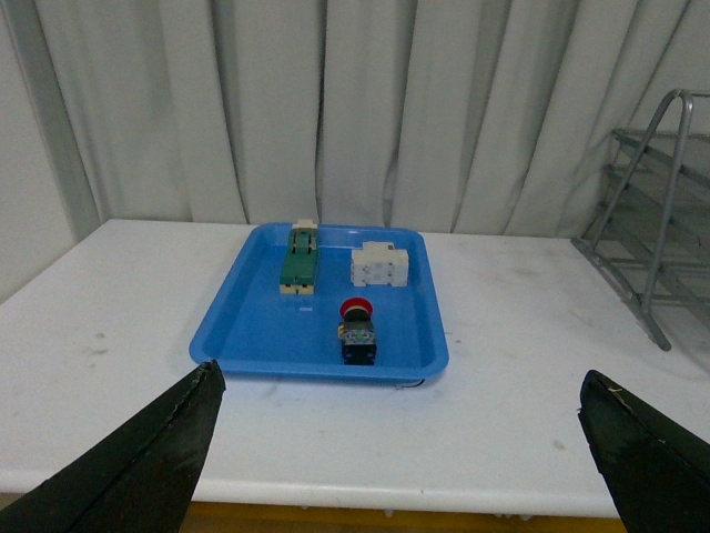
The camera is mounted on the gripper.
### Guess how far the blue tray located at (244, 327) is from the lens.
52.3 cm.

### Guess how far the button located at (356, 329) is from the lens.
47.2 cm.

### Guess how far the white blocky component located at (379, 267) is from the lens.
59.5 cm.

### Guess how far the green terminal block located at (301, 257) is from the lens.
60.6 cm.

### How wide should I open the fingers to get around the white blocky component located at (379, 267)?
7.6 cm.

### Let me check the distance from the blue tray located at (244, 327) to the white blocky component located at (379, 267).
19.3 cm.

